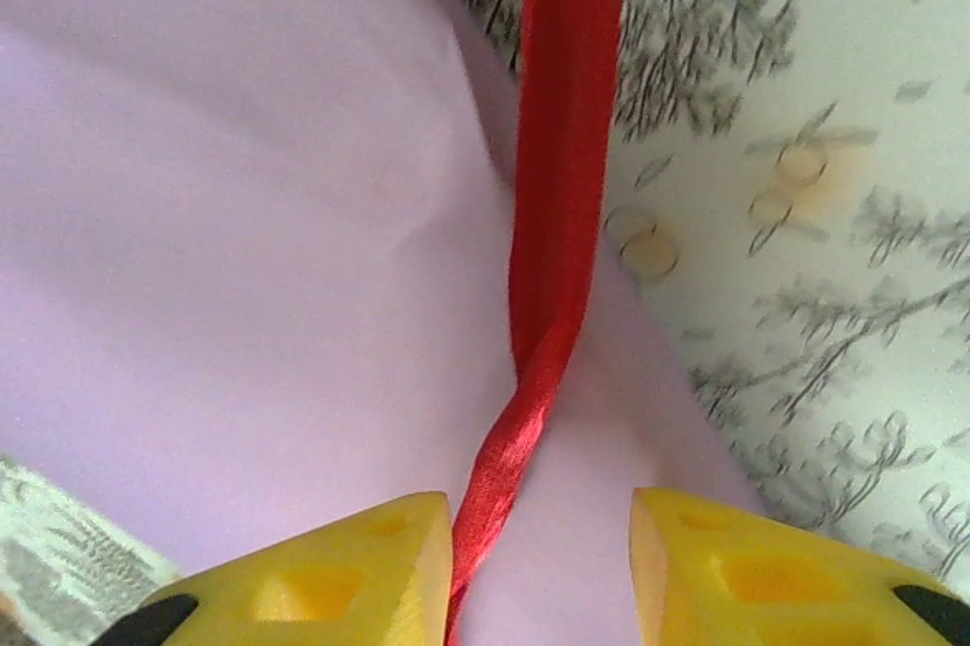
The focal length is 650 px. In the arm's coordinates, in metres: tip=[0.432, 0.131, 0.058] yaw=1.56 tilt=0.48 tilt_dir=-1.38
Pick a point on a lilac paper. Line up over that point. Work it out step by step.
Lilac paper: pixel (255, 197)
Spot straight below the gripper: (632, 364)
Offset right in the image ≈ -0.082 m
Offset up in the image ≈ 0.024 m
Image right, in the arm's axes = (cos(yaw), sin(yaw)) = (cos(1.56), sin(1.56)) = (0.011, 1.000)
Image up, in the arm's axes = (-sin(yaw), cos(yaw)) = (-1.000, 0.011)
Move = offset right * image right + offset up * image up = -0.082 * (0.011, 1.000) + 0.024 * (-1.000, 0.011) = (-0.025, -0.082) m
Target = tip + move = (0.432, 0.131) + (-0.025, -0.082) = (0.407, 0.049) m
Length of the move = sqrt((-0.025)^2 + (-0.082)^2) = 0.086 m
Lined up to begin with (within 0.02 m)? 0.086 >= 0.02, so no
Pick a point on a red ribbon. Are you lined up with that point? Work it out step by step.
Red ribbon: pixel (570, 15)
Spot straight below the gripper: (632, 364)
Offset right in the image ≈ -0.013 m
Offset up in the image ≈ 0.063 m
Image right, in the arm's axes = (cos(yaw), sin(yaw)) = (cos(1.56), sin(1.56)) = (0.011, 1.000)
Image up, in the arm's axes = (-sin(yaw), cos(yaw)) = (-1.000, 0.011)
Move = offset right * image right + offset up * image up = -0.013 * (0.011, 1.000) + 0.063 * (-1.000, 0.011) = (-0.063, -0.012) m
Target = tip + move = (0.432, 0.131) + (-0.063, -0.012) = (0.369, 0.119) m
Length of the move = sqrt((-0.063)^2 + (-0.012)^2) = 0.064 m
Lined up (within 0.02 m)? 0.064 >= 0.02, so no
